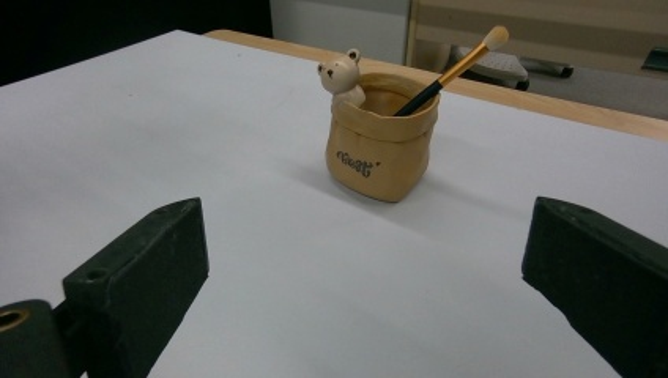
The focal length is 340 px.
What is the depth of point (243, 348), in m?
0.186
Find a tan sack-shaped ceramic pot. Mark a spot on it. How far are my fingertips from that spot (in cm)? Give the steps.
Where the fingertips would meet: pixel (360, 208), depth: about 11.2 cm
Tan sack-shaped ceramic pot: pixel (377, 153), depth: about 24.2 cm
Ahead = object depth - fingertip depth = 24.2 - 11.2 = 13.0 cm
Right of the fingertips: about 2.2 cm
Down from the fingertips: about -3.1 cm
Straight-line distance = sqrt(ahead^2 + right^2 + down^2) = sqrt(13.0^2 + 2.2^2 + (-3.1)^2) = 13.5 cm
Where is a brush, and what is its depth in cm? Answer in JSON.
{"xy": [495, 40], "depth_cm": 21.6}
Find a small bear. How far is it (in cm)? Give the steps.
Pixel: (339, 70)
Edge pixels: (321, 81), (359, 77)
Size in the image = sqrt((359 - 321)^2 + (81 - 77)^2) = 38 px
Actual size: about 2.6 cm
Distance = focal length * actual size / size in the image = 340 * 2.6 / 38 = 23.3 cm
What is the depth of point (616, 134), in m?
0.336
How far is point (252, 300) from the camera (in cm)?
20.9
